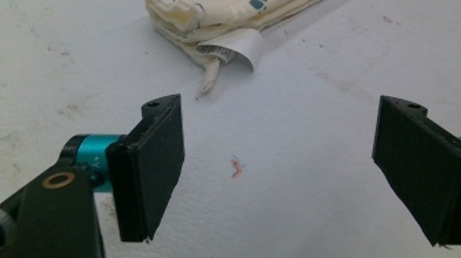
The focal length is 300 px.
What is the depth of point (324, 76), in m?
0.210
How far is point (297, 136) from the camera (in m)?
0.176
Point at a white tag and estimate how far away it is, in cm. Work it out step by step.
Pixel: (242, 41)
Endpoints: (226, 62), (234, 30)
Apparent size = sqrt((234 - 226)**2 + (62 - 30)**2) = 33 px
True size ~ 2.3 cm
Depth = focal length * true size / apparent size = 300 * 2.3 / 33 = 20.9 cm
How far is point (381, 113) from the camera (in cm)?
10.2
